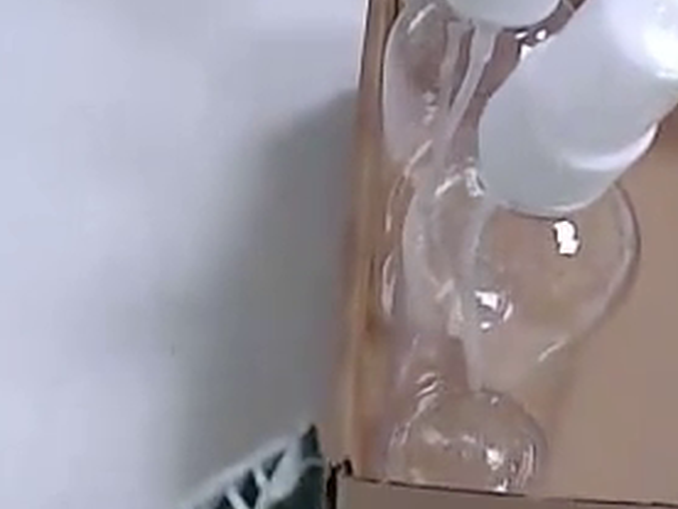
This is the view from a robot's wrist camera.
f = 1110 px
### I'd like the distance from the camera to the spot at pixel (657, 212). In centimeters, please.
35.1 centimeters

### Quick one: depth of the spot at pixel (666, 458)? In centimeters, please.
30.3 centimeters

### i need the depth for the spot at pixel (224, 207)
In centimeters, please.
33.8 centimeters

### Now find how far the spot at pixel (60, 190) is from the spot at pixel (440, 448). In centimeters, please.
13.9 centimeters

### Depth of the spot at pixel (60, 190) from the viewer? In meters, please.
0.339 meters

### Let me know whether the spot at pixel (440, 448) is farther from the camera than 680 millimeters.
no

